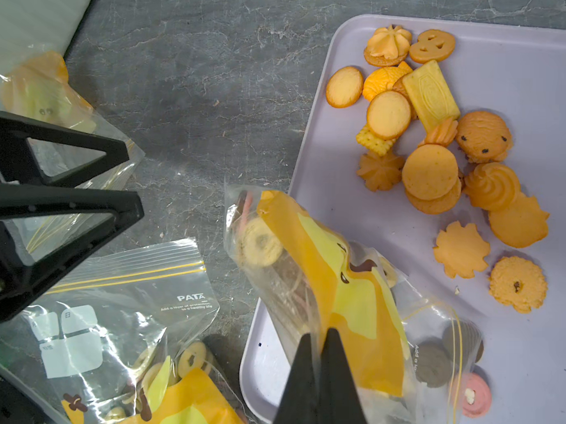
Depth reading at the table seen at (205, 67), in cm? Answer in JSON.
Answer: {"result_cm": 35.3}
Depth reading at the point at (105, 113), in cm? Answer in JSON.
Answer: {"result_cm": 39.8}
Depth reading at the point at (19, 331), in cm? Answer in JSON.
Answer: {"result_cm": 39.2}
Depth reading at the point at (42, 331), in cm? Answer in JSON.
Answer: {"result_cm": 27.1}
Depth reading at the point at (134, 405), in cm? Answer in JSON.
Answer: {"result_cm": 26.0}
